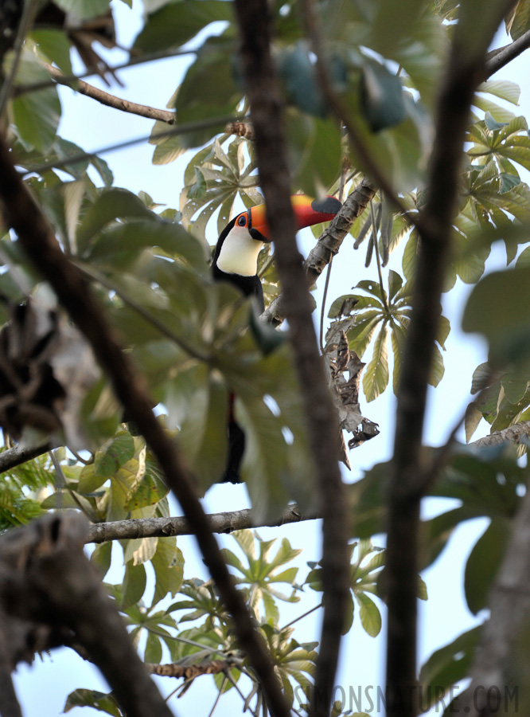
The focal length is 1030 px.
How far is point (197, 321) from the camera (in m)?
1.11
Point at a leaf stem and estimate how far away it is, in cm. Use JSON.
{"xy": [378, 258], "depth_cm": 187.6}
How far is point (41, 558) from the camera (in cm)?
96.9
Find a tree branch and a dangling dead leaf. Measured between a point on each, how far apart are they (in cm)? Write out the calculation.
Tree branch: pixel (184, 526), depth ≈ 172.4 cm
Dangling dead leaf: pixel (346, 386), depth ≈ 181.1 cm
Gap in the image plane ≈ 36.3 cm
Depth gap = 181.1 - 172.4 = 8.7 cm
Distance = √(gap in the image plane² + depth gap²) = √(36.3² + 8.7²) = 37.3 cm
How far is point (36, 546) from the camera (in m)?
0.97
